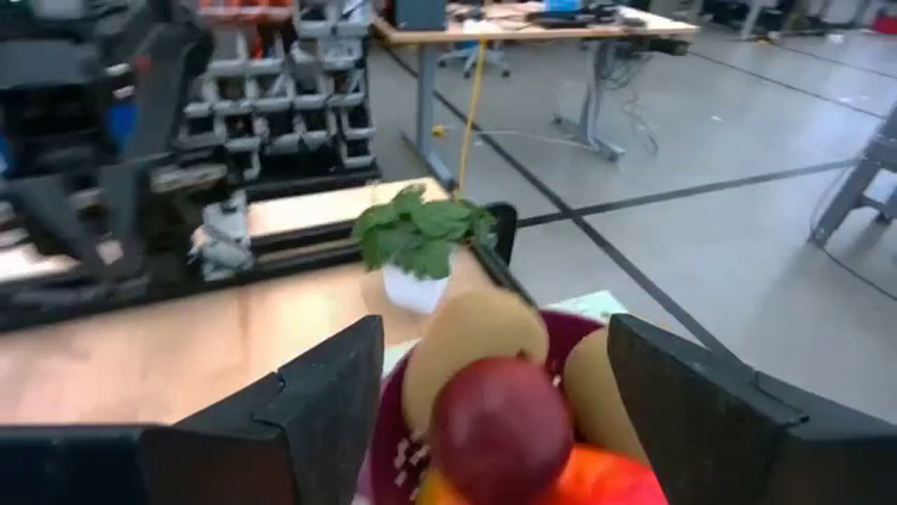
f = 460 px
Please report the up or down distance, in the wrist camera image, between the gripper's pointing line and the dark red ball at x=499, y=411.
A) down by 0.04 m
B) up by 0.04 m
Answer: A
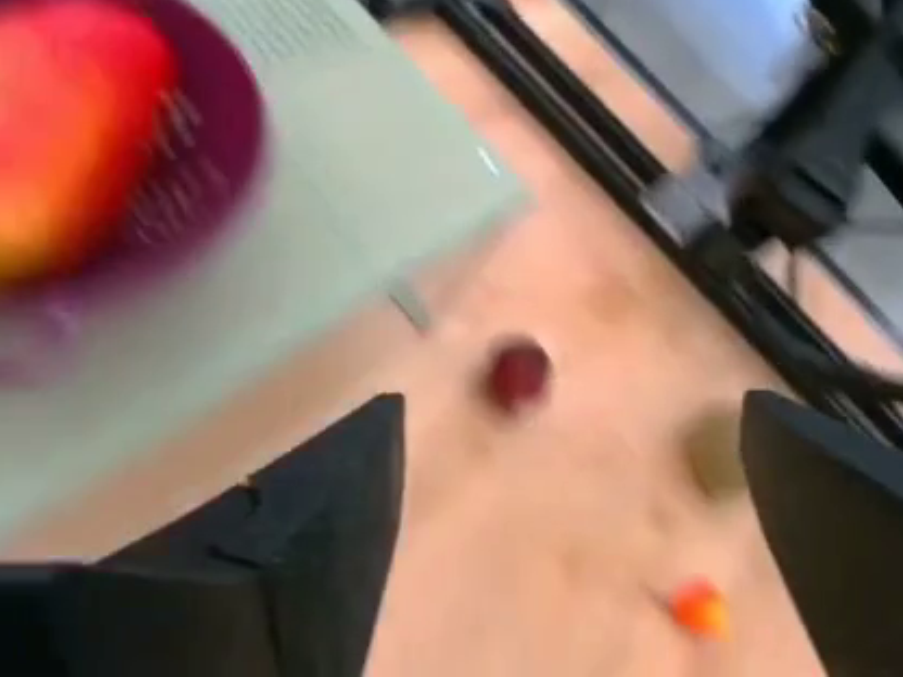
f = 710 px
Please report the up or down distance, in the wrist camera image, between the gripper's pointing line and the bowl at x=220, y=122.
A) down by 0.03 m
B) up by 0.03 m
Answer: B
